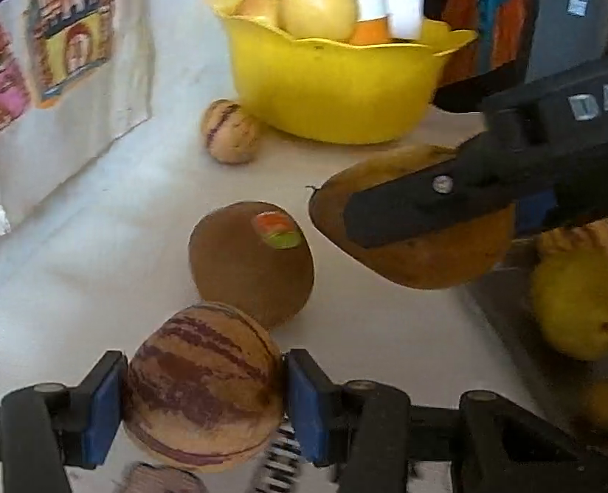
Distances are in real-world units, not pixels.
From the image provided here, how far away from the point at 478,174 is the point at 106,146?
25.8 cm

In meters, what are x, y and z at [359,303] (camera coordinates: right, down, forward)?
(0.030, 0.030, 0.289)

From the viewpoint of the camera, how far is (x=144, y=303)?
261 millimetres

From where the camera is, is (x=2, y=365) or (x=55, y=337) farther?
(x=55, y=337)

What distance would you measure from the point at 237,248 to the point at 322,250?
93mm

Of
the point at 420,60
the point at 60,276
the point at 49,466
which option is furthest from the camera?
the point at 420,60

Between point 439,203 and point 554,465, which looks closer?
point 554,465

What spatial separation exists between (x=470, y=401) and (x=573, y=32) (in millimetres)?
1971

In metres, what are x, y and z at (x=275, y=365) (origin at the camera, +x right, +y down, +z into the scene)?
(-0.007, 0.032, 0.143)

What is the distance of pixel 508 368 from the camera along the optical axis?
0.26 meters

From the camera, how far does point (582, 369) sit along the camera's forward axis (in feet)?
0.86

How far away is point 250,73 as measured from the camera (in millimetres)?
410

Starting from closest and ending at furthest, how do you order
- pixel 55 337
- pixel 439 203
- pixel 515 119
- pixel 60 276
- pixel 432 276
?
1. pixel 515 119
2. pixel 439 203
3. pixel 432 276
4. pixel 55 337
5. pixel 60 276

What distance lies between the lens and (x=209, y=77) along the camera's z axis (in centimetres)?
47.4

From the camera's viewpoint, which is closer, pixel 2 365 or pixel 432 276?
pixel 432 276

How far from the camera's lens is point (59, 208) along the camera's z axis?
0.29m

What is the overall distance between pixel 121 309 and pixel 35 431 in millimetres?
181

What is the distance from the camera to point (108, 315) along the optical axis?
0.25m

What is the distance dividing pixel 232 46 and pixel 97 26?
0.496ft

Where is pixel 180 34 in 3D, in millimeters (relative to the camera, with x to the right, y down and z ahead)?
(-94, -169, 404)

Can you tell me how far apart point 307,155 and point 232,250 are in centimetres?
19.5

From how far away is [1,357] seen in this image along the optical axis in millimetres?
212

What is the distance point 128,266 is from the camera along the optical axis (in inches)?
11.08
